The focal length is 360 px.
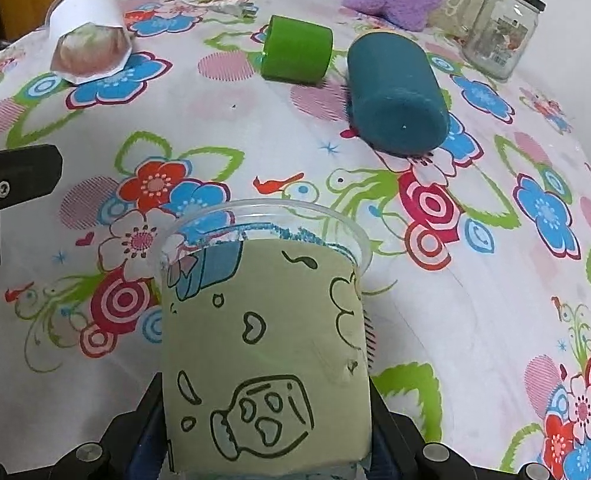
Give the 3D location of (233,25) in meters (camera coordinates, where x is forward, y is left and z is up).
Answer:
(0.338, 0.060, 0.234)

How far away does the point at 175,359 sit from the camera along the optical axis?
0.084 m

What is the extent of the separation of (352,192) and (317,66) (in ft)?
0.368

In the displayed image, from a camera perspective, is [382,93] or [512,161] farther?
[512,161]

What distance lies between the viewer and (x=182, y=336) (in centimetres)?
8.5

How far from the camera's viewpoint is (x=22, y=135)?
19.9cm

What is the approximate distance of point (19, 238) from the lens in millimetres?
152

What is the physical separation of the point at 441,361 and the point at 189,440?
12.7cm

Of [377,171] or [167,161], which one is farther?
[377,171]

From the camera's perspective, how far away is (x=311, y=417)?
0.237ft

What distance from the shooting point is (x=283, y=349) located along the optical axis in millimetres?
78

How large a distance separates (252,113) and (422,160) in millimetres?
122

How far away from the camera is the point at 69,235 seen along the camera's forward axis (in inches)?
6.27

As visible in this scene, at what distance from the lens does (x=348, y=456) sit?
72mm

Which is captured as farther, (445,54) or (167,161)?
(445,54)

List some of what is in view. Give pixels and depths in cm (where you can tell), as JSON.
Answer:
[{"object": "clear cup", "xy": [265, 354]}, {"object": "flowered tablecloth", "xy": [489, 360], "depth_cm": 16.1}]

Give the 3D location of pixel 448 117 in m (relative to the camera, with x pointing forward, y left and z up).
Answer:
(0.211, -0.099, 0.081)

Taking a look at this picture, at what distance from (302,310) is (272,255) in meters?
0.015
